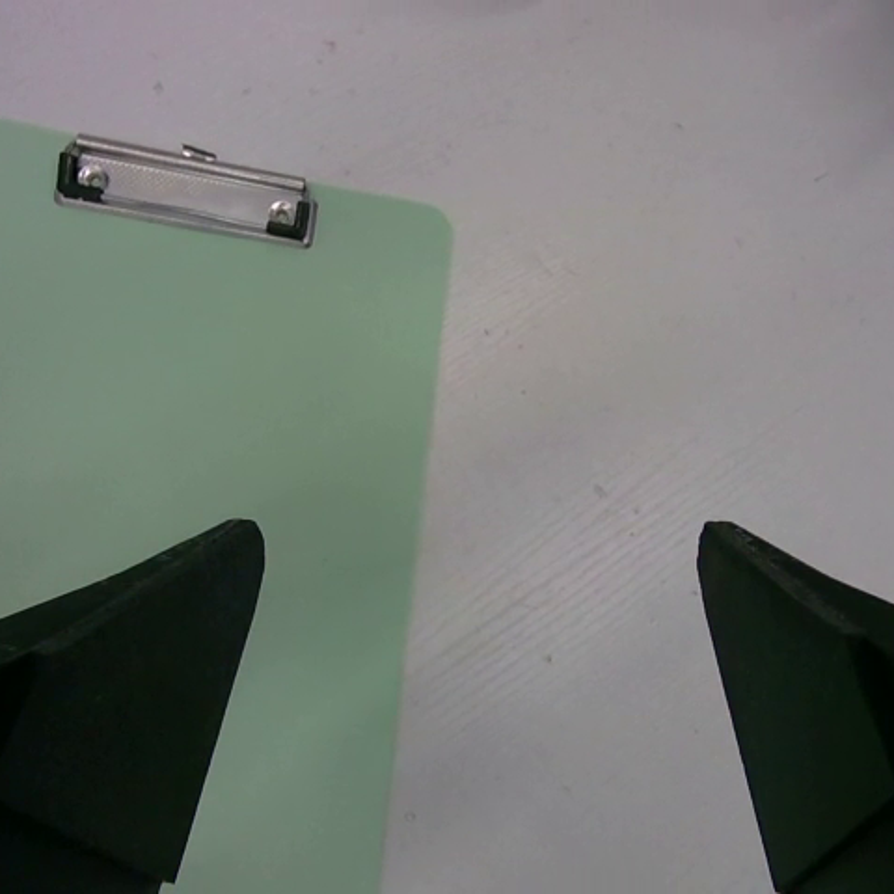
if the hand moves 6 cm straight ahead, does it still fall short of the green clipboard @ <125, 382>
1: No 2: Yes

2: Yes

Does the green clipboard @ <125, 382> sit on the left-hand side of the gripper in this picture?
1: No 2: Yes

2: Yes

